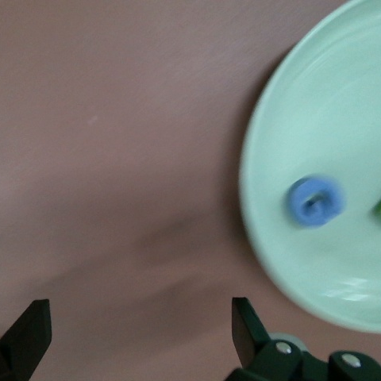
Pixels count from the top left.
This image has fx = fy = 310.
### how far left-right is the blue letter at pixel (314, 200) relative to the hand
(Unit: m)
Right 0.107 m

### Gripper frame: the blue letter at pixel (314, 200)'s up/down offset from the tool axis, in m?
Up 0.051 m

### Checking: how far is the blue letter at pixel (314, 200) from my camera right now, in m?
Approximately 0.193 m

